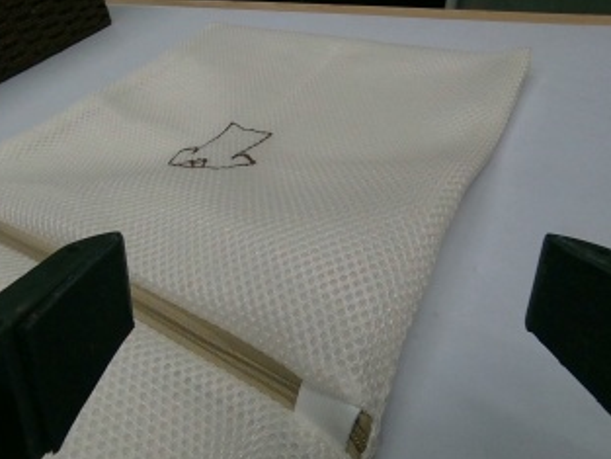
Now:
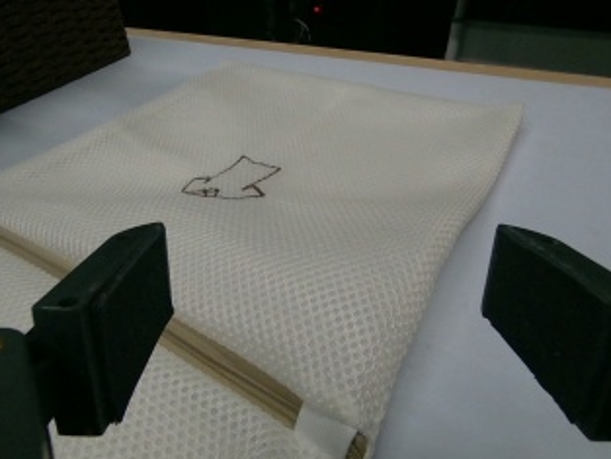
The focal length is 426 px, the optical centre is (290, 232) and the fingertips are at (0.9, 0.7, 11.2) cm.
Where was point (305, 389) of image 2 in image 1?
[303, 367]
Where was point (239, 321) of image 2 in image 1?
[230, 298]
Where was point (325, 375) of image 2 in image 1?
[323, 352]
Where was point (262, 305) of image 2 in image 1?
[254, 280]
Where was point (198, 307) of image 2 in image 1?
[186, 286]
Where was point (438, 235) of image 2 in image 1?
[442, 194]
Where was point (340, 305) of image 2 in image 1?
[338, 276]
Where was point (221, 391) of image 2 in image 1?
[216, 373]
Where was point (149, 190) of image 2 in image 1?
[134, 164]
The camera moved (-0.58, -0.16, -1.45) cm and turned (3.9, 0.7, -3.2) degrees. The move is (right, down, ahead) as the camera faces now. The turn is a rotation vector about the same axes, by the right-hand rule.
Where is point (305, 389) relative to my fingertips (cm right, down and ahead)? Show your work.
Match in image 1: (303, 367)
Lens distortion: small
Without the rotation = (303, 367) rotated by (-3.9, -0.7, 3.2) degrees = (289, 400)
Shift in x = 289 - 305 = -16 px
Pixels from centre = 289 - 290 = -1 px
Depth = (focal length × move right - pixels from centre × move ahead) / shift = (426 × (-0.58) - (-1) × (-1.45)) / (-16) = (-247.08 - 1.45) / (-16) = -248.53 / (-16) = 15.5 cm
Right of the camera = (x - centre x) × depth / focal length = (305 - 290) × 15.5 / 426 = 0.5 cm
Down from the camera = (y - centre y) × depth / focal length = (389 - 232) × 15.5 / 426 = 5.7 cm
Offset = (right, down, depth) - fingertips = (0.5, 5.7, 15.5) - (0.9, 0.7, 11.2) = (-0.4, 5.0, 4.3) cm
Is that point where the fingertips would close? no
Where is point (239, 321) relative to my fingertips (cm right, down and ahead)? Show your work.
Match in image 1: (230, 298)
Lens distortion: small
Without the rotation = (230, 298) rotated by (-3.9, -0.7, 3.2) degrees = (219, 325)
Shift in x = 219 - 239 = -20 px
Pixels from centre = 219 - 290 = -71 px
Depth = (focal length × move right - pixels from centre × move ahead) / shift = (426 × (-0.58) - (-71) × (-1.45)) / (-20) = (-247.08 - 102.95) / (-20) = -350.03 / (-20) = 17.5 cm
Right of the camera = (x - centre x) × depth / focal length = (239 - 290) × 17.5 / 426 = -2.1 cm
Down from the camera = (y - centre y) × depth / focal length = (321 - 232) × 17.5 / 426 = 3.7 cm
Offset = (right, down, depth) - fingertips = (-2.1, 3.7, 17.5) - (0.9, 0.7, 11.2) = (-3.0, 3.0, 6.3) cm
Is that point where the fingertips would close? no
